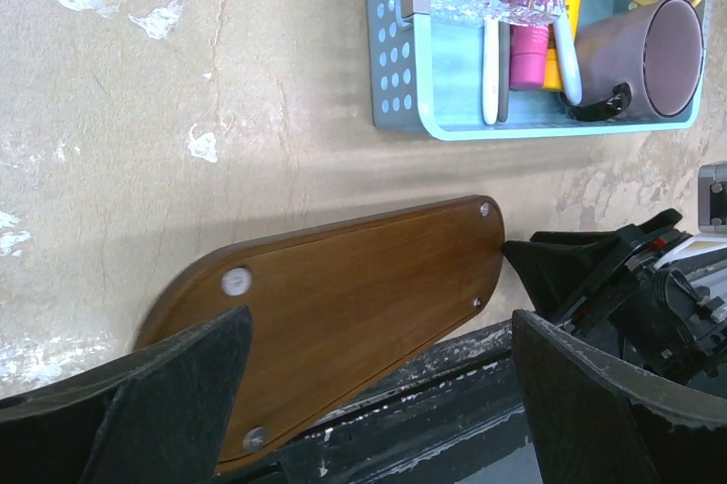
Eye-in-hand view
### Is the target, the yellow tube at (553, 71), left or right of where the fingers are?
right

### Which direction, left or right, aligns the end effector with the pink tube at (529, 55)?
right

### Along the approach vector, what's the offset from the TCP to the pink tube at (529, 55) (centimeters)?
25.5

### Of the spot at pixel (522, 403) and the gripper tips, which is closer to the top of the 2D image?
the gripper tips

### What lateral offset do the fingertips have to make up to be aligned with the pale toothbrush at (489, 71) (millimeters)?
77 right

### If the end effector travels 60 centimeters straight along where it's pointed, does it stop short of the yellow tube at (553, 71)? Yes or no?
no

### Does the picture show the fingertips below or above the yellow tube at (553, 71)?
below

